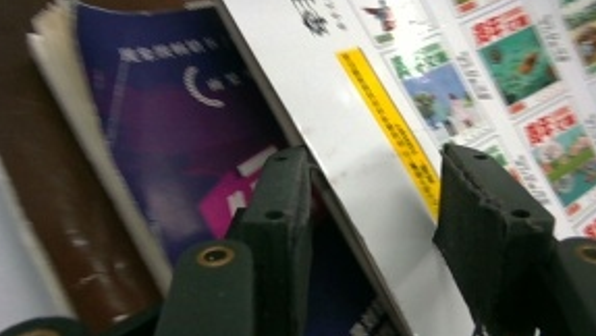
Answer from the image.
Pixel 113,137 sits 4 inches from the camera.
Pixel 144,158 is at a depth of 4 inches.
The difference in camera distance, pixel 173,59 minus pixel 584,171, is -1 inch.
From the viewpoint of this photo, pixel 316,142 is 4 inches away.
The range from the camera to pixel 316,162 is 4 inches.
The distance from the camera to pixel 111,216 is 5 inches.
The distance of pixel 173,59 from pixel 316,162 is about 2 inches.
